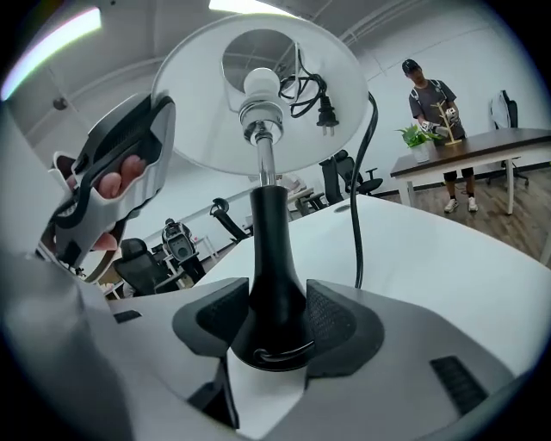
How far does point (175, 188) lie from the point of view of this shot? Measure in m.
3.64 m
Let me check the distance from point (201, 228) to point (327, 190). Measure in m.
4.06 m
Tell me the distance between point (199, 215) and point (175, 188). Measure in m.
1.24 m
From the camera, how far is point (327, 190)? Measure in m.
1.55 m
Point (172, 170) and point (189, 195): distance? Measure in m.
1.04 m
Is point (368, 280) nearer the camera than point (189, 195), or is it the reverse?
Point (368, 280)
